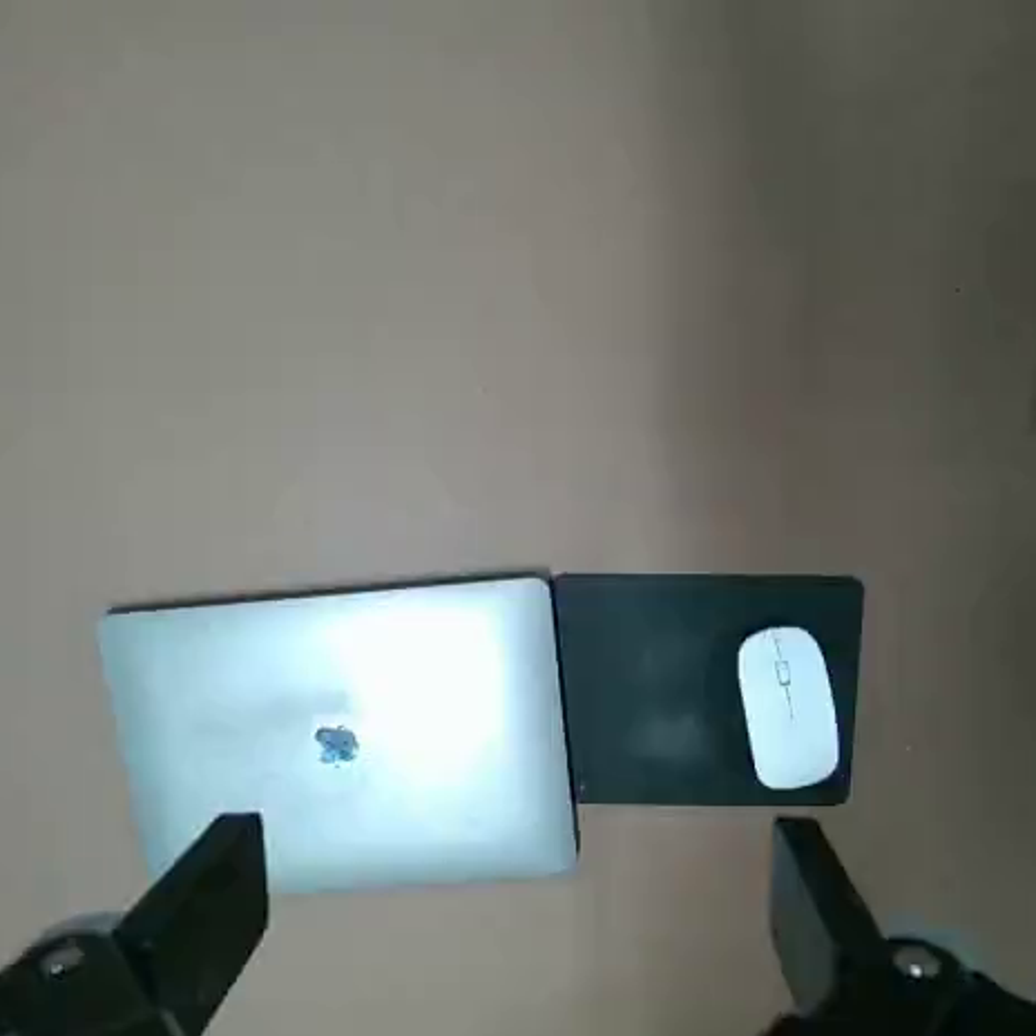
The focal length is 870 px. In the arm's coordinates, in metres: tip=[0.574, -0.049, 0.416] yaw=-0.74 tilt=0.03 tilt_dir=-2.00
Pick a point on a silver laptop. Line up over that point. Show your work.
Silver laptop: at (385, 724)
Where the gripper would land: (563, 528)
Offset right in the picture ≈ -0.121 m
Offset up in the picture ≈ -0.130 m
Picture right, in the arm's axes = (cos(yaw), sin(yaw)) = (cos(-0.74), sin(-0.74)) = (0.738, -0.674)
Picture up, in the arm's axes = (-sin(yaw), cos(yaw)) = (0.674, 0.738)
Move = offset right × picture right + offset up × picture up = -0.121 × (0.738, -0.674) + (-0.130) × (0.674, 0.738) = (-0.177, -0.014) m
New position = tip + move = (0.574, -0.049) + (-0.177, -0.014) = (0.397, -0.063) m
Distance to move = √((-0.177)² + (-0.014)²) = 0.178 m
Already lined up (within 0.02 m)? 0.178 ≥ 0.02, so no
